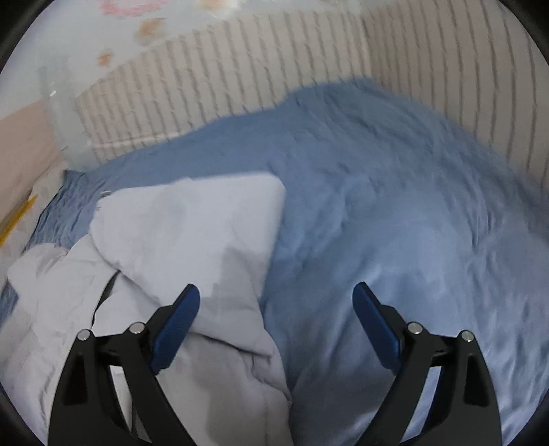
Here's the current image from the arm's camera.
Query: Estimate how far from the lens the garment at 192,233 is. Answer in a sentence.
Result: It's roughly 20.4 cm from the lens.
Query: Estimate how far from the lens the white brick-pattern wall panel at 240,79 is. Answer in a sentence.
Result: It's roughly 91.6 cm from the lens.
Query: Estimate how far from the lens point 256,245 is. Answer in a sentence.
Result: It's roughly 20.5 cm from the lens.
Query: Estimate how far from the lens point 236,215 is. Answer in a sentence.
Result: It's roughly 21.8 cm from the lens.
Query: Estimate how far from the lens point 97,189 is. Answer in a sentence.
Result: It's roughly 70.1 cm from the lens.
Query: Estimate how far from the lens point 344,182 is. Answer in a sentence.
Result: It's roughly 36.7 cm from the lens.
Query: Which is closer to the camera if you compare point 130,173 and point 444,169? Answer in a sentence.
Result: Point 444,169 is the nearer one.
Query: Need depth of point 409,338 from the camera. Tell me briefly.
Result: About 6.2 cm.
